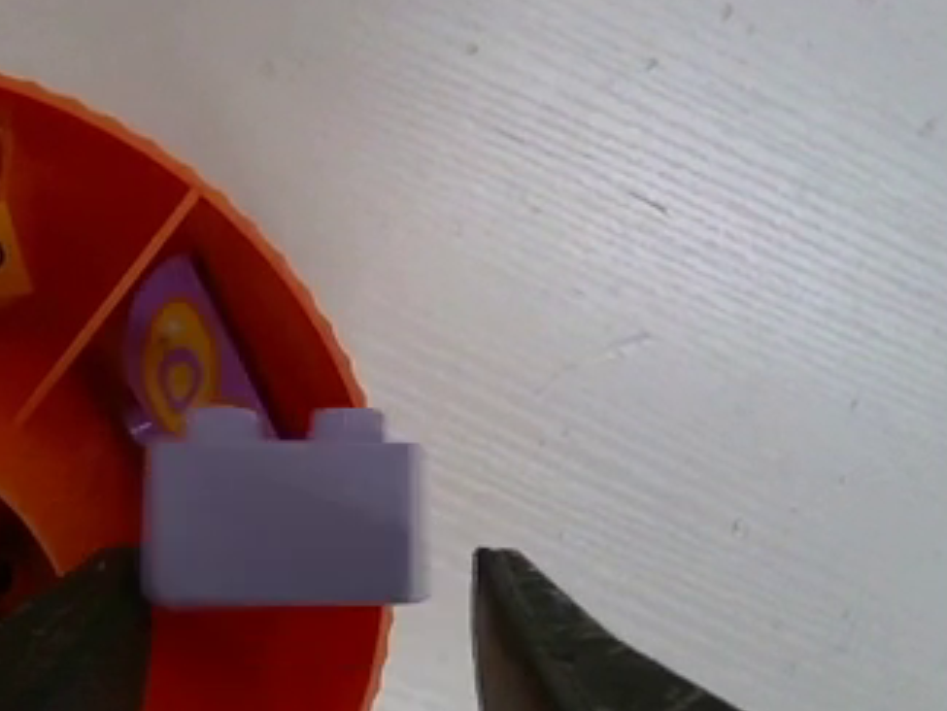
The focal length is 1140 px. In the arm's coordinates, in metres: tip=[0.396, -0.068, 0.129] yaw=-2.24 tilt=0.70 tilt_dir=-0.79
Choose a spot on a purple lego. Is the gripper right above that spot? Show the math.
Purple lego: at (281, 514)
Going straight down, the gripper lands at: (269, 423)
Offset right in the picture: about -0.004 m
Offset up in the picture: about 0.013 m (as if seen from straight overhead; perspective puts the point's pixel below the landing spot)
Picture right, in the arm's axes = (cos(yaw), sin(yaw)) = (cos(-2.24), sin(-2.24)) = (-0.620, -0.784)
Picture up, in the arm's axes = (-sin(yaw), cos(yaw)) = (0.784, -0.620)
Move = offset right * picture right + offset up * picture up = -0.004 * (-0.620, -0.784) + 0.013 * (0.784, -0.620) = (0.013, -0.005) m
New position = tip + move = (0.396, -0.068) + (0.013, -0.005) = (0.409, -0.073) m
Length of the move = sqrt(0.013^2 + (-0.005)^2) = 0.014 m
Lined up (within 0.02 m)? 0.014 < 0.02, so yes
